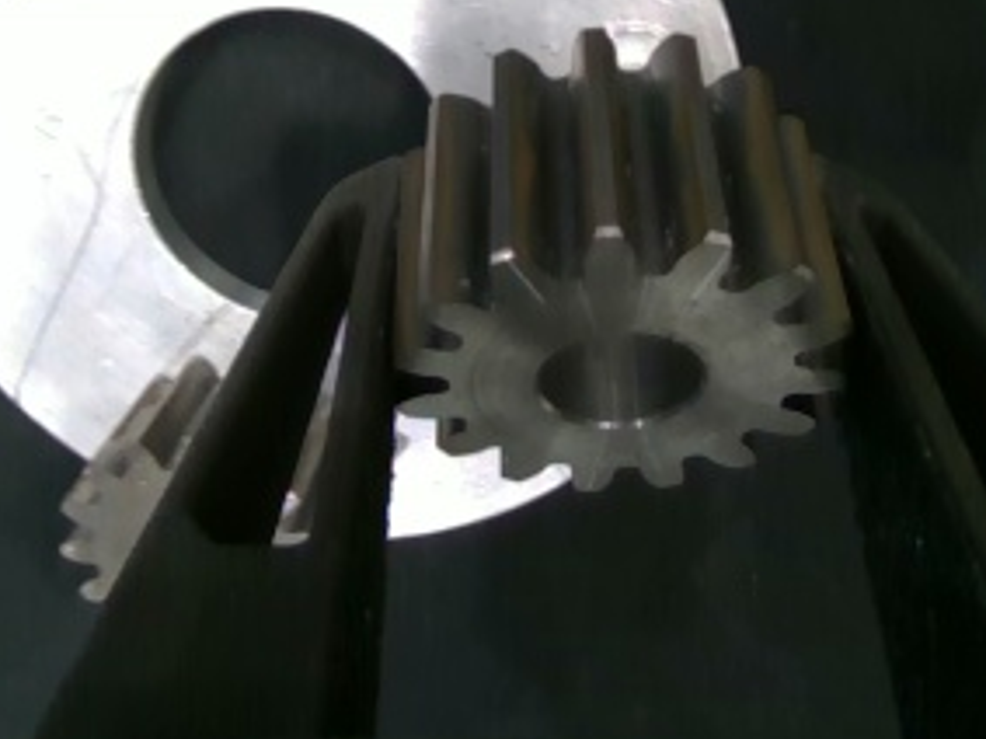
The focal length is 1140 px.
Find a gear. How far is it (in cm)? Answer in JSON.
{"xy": [625, 315], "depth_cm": 9.7}
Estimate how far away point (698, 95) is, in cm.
10.4
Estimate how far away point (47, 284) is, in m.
0.190
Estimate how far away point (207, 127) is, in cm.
18.2
